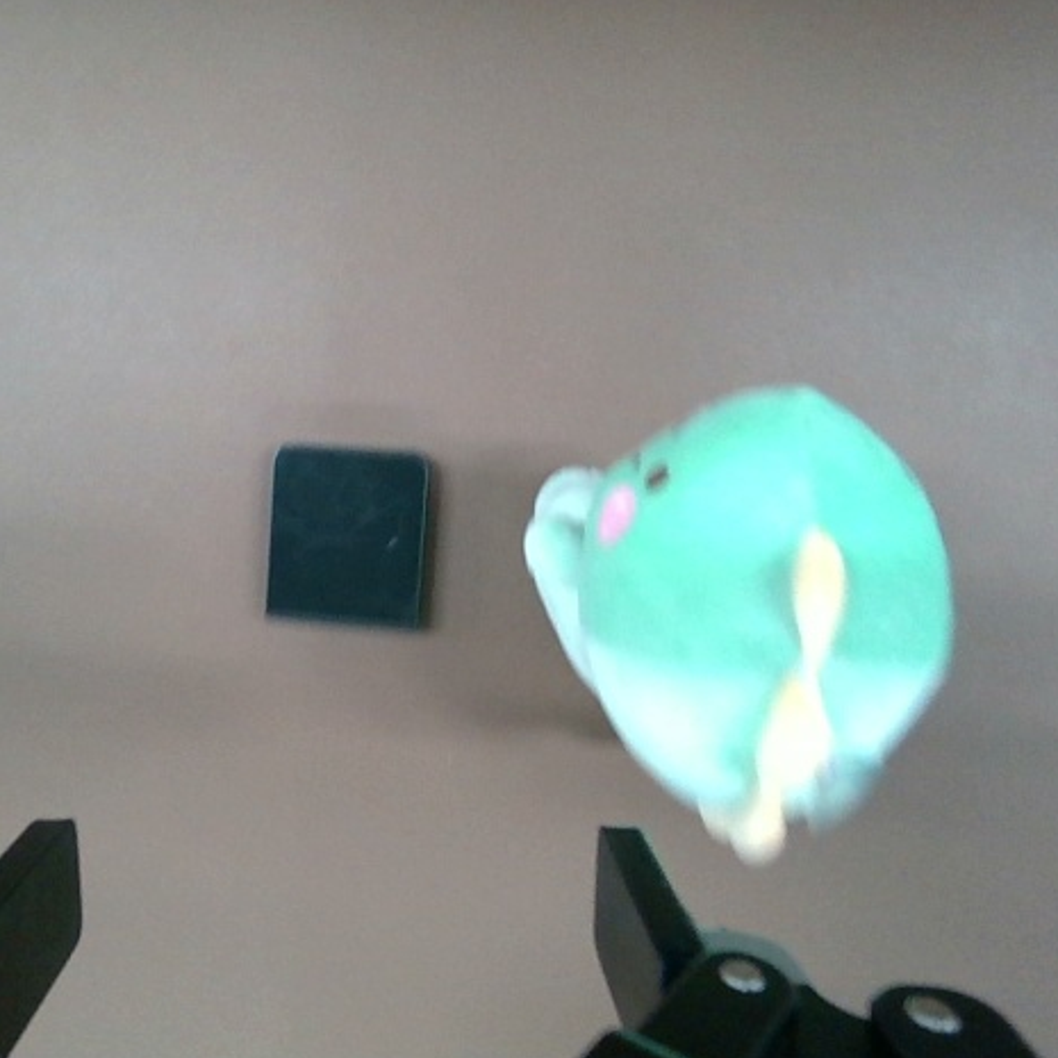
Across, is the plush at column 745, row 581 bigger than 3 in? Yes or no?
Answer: yes
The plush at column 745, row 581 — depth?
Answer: 22.5 cm
